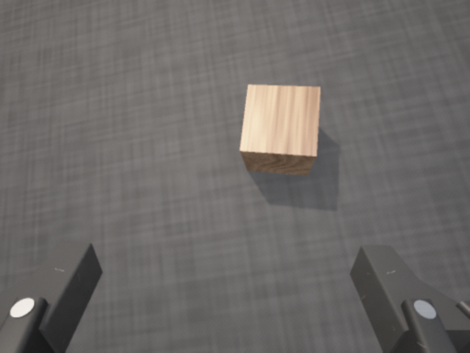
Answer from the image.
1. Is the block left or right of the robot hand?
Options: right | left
right
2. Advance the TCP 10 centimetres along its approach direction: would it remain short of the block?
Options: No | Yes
No
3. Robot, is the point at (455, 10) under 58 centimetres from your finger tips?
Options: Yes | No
Yes
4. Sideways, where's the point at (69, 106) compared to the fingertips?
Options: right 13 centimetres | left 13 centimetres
left 13 centimetres
